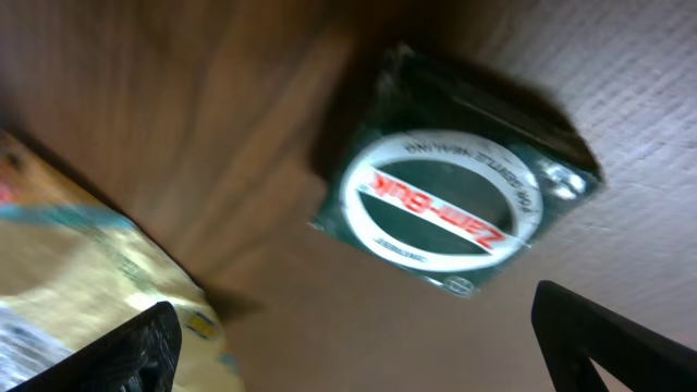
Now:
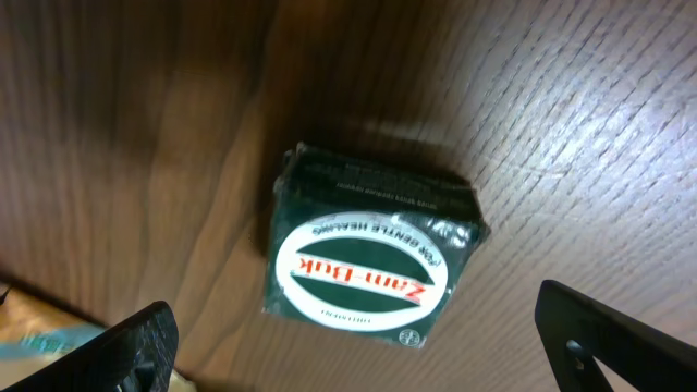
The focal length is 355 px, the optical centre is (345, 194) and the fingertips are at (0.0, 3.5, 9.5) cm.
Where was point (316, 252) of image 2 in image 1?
[399, 172]
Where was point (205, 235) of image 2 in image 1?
[258, 136]
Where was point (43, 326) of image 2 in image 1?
[61, 198]
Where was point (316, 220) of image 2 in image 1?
[417, 134]
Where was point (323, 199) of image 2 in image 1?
[436, 110]
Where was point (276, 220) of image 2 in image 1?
[367, 124]
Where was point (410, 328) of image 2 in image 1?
[465, 275]
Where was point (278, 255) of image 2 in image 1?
[356, 166]
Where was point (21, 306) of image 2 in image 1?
[42, 174]
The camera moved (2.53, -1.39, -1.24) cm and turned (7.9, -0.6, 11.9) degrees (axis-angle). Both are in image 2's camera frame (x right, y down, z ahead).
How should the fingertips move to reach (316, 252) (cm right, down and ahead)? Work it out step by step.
In image 1: (399, 172)
Lens distortion: small
Without the rotation = (399, 172) rotated by (-7.9, 0.6, -11.9) degrees = (402, 210)
Parallax in x = 402 - 316 = 86 px
Pixels from centre = 402 - 345 = 57 px
Depth = (focal length · move right - pixels from centre · move ahead) / parallax = (355 · 2.53 - 57 · (-1.24)) / 86 = (898.15 - (-70.68)) / 86 = 968.83 / 86 = 11.3 cm
Right of the camera = (x - centre x) · depth / focal length = (316 - 345) · 11.3 / 355 = -0.9 cm
Down from the camera = (y - centre y) · depth / focal length = (252 - 194) · 11.3 / 355 = 1.8 cm
Offset = (right, down, depth) - fingertips = (-0.9, 1.8, 11.3) - (0.0, 3.5, 9.5) = (-0.9, -1.7, 1.8) cm
Would the fingertips close on that exact spot? no
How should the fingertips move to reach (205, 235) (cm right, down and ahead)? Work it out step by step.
In image 1: (258, 136)
Lens distortion: small
Without the rotation = (258, 136) rotated by (-7.9, 0.6, -11.9) degrees = (258, 204)
Parallax in x = 258 - 205 = 53 px
Pixels from centre = 258 - 345 = -87 px
Depth = (focal length · move right - pixels from centre · move ahead) / parallax = (355 · 2.53 - (-87) · (-1.24)) / 53 = (898.15 - 107.88) / 53 = 790.27 / 53 = 14.9 cm
Right of the camera = (x - centre x) · depth / focal length = (205 - 345) · 14.9 / 355 = -5.9 cm
Down from the camera = (y - centre y) · depth / focal length = (235 - 194) · 14.9 / 355 = 1.7 cm
Offset = (right, down, depth) - fingertips = (-5.9, 1.7, 14.9) - (0.0, 3.5, 9.5) = (-5.9, -1.8, 5.4) cm
Would the fingertips close on that exact spot? no
